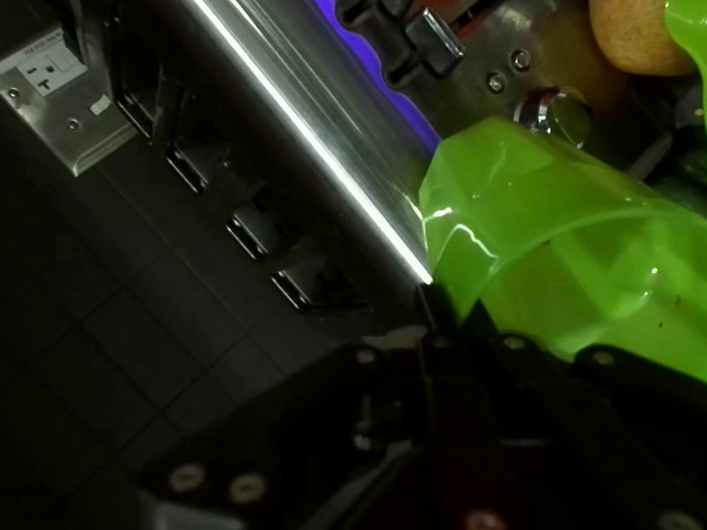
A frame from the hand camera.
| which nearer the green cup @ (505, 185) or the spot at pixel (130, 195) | The green cup @ (505, 185). |
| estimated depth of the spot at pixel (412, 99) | 0.260 meters. |
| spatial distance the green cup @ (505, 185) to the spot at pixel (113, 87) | 0.332 meters. |
